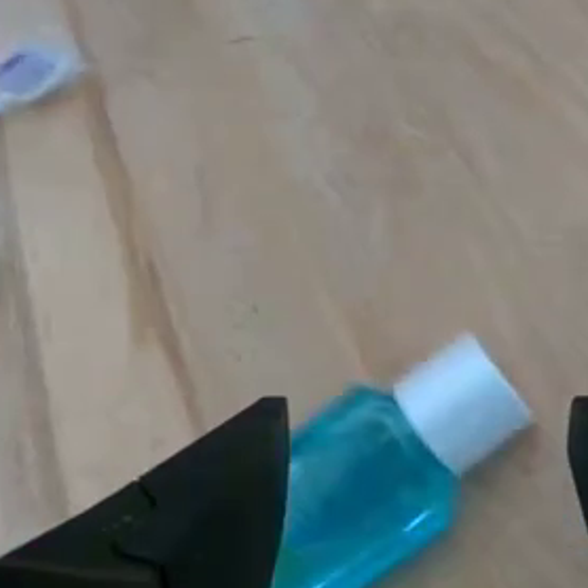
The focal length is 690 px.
> I need to know whether the white cap at (466, 409) is too wide for fingers that open to 1 centimetre. Is it? Yes or no?
yes
> Which way, right or left, should the blue bottle be shifted to be centred horizontally in the image?
left
